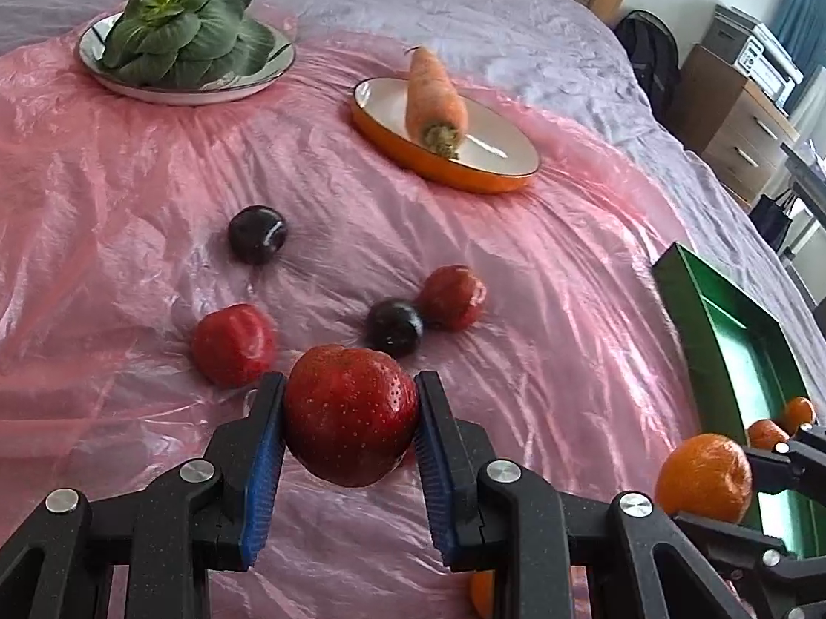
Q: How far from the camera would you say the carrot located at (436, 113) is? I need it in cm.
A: 32.0 centimetres
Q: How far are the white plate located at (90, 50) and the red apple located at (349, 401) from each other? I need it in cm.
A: 36.0 centimetres
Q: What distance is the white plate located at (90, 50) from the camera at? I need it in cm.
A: 30.0 centimetres
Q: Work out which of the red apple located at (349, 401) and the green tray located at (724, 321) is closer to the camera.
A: the red apple
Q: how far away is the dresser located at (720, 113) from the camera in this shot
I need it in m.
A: 1.214 metres
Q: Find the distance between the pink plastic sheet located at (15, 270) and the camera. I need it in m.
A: 0.155 metres
